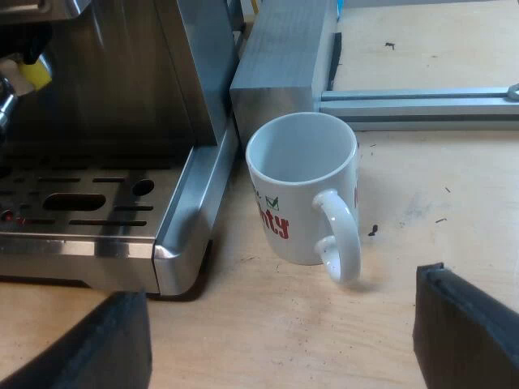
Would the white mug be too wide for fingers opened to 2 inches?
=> Yes
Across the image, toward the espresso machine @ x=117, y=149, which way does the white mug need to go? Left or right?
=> left
